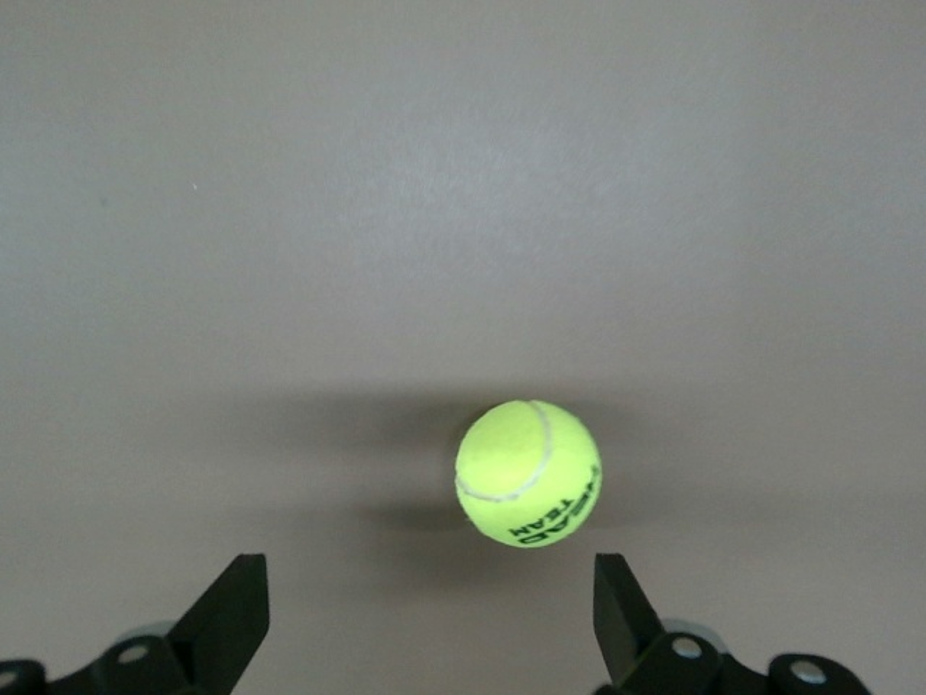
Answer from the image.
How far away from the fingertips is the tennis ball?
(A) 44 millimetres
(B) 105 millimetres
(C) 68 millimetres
(A) 44 millimetres
